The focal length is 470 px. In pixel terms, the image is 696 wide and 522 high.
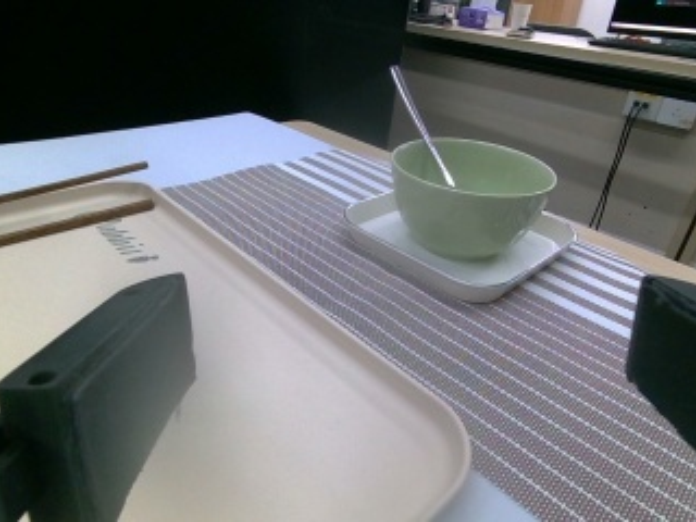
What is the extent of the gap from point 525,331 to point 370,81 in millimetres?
1259

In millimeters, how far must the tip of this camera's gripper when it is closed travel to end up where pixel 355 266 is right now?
235

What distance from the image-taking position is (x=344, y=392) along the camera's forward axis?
23.8cm

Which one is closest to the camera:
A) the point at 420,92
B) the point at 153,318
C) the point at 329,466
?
the point at 153,318

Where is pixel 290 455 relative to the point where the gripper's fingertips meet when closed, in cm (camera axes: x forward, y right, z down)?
(9.3, -3.8, 7.6)

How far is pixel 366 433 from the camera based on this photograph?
21.6cm

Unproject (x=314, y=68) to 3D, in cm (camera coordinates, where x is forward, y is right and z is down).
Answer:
(120.7, -8.4, -49.1)

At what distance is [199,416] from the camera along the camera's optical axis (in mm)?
221

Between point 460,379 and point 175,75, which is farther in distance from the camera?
point 175,75

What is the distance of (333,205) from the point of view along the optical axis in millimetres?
435

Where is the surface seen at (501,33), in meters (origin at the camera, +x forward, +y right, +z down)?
(1.559, 0.517, -0.763)

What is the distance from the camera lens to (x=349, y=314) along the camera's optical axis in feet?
0.97

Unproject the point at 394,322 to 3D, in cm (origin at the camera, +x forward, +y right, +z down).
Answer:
(29.2, 2.9, 3.8)

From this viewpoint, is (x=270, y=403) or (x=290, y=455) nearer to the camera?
(x=290, y=455)

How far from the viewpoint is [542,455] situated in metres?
0.21

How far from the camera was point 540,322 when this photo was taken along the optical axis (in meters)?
0.30

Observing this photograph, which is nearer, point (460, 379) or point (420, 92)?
point (460, 379)

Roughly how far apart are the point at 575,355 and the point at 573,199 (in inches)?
54.06

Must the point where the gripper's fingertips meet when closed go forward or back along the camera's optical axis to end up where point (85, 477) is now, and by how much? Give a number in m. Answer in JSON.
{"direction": "back", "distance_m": 0.053}

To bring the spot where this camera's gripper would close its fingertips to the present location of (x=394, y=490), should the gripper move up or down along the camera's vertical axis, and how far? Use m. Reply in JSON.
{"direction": "down", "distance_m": 0.086}

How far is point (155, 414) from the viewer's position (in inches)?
2.95

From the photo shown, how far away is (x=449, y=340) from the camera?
11.02 inches

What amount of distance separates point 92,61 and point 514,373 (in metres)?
0.88

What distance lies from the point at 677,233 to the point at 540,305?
130.4 cm

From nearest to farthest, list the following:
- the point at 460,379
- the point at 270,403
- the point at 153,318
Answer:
the point at 153,318
the point at 270,403
the point at 460,379

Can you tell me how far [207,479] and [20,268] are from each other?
214 mm

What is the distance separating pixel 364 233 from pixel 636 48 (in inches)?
54.69
